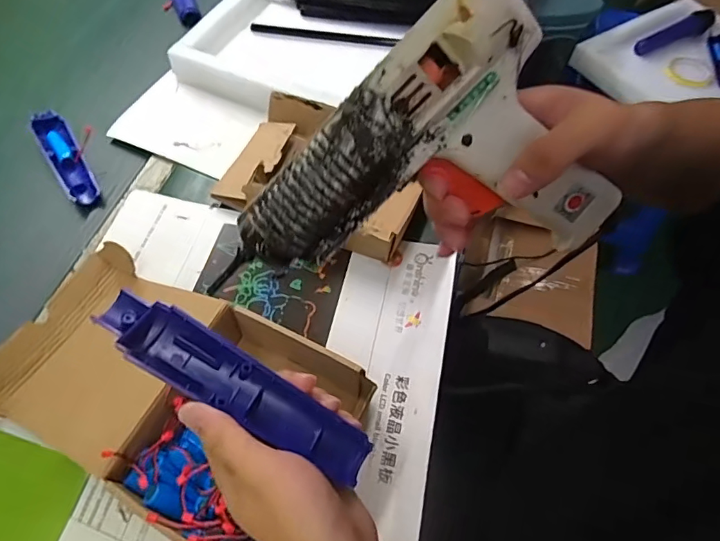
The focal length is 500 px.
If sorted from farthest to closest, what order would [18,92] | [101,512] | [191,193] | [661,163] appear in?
[18,92] → [191,193] → [101,512] → [661,163]

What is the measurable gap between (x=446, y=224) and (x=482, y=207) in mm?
25

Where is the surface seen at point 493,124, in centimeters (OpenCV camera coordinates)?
(6.6, -7.2, 24.5)

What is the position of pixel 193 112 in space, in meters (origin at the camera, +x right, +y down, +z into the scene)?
(-0.211, -0.200, 0.626)

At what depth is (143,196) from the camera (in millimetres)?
554

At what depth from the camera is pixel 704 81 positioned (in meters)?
0.904

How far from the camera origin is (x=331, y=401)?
0.290 m

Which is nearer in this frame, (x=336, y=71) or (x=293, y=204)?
(x=293, y=204)

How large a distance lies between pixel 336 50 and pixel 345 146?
1.660 feet

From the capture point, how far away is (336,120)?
23.3 centimetres

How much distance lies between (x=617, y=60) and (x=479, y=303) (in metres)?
0.530

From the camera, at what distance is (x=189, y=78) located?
63.3 centimetres

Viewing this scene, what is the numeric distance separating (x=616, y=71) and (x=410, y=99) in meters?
0.897

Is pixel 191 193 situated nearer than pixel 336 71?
Yes

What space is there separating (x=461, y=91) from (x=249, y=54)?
0.550 meters

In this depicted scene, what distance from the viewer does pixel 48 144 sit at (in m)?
0.584

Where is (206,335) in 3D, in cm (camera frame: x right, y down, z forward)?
(-9.0, 3.8, 29.1)

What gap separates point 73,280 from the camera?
0.466 metres

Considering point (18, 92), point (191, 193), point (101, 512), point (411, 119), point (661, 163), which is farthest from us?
point (18, 92)

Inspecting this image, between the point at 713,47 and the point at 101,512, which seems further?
the point at 713,47

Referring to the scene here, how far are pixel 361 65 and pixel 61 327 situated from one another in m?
0.492

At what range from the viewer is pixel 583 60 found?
94.6 cm

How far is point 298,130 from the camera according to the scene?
0.596 m
